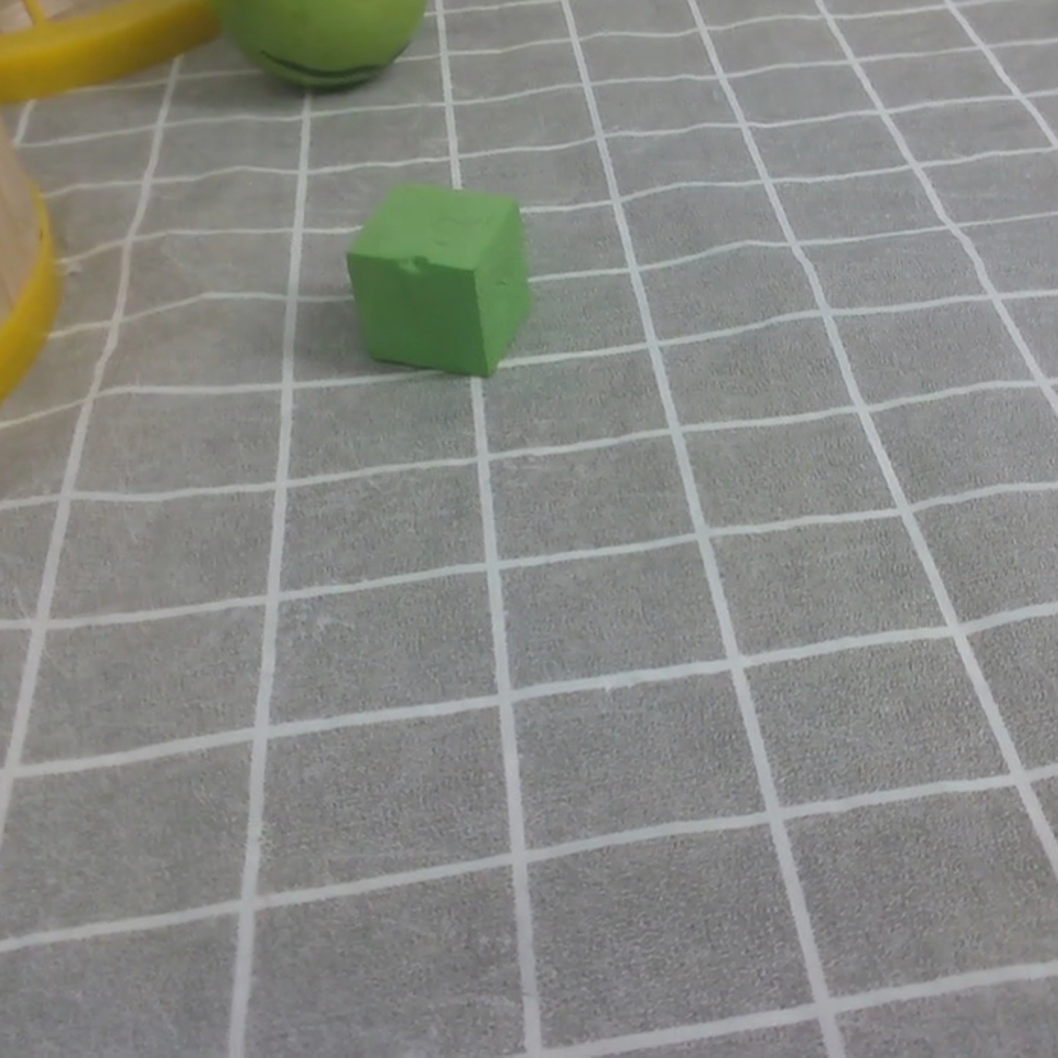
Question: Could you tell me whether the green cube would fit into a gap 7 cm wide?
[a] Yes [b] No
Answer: [a]

